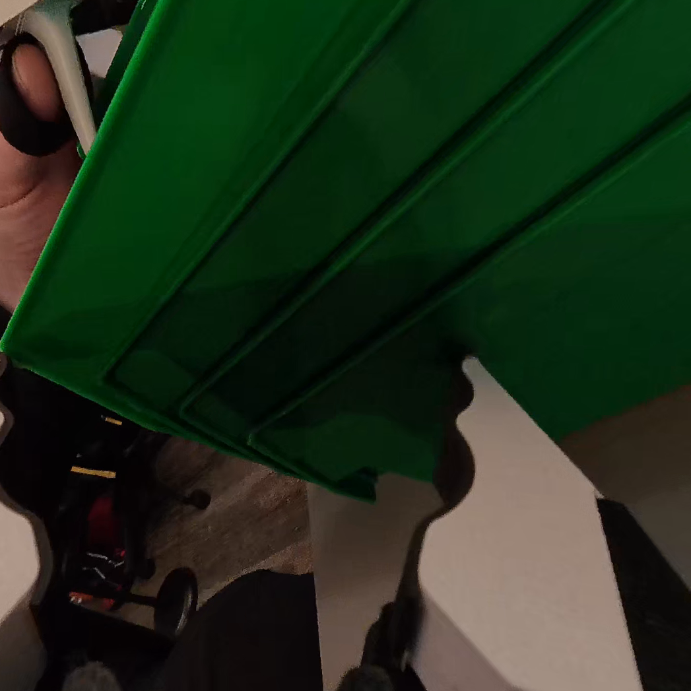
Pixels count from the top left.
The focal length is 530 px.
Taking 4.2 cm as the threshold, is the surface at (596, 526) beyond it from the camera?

yes

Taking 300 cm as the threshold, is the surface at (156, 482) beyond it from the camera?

no

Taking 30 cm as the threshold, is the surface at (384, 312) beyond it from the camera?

no

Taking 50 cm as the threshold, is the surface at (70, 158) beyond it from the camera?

no

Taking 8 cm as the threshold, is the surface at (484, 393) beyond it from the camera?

yes

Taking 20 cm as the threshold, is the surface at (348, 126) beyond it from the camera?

no

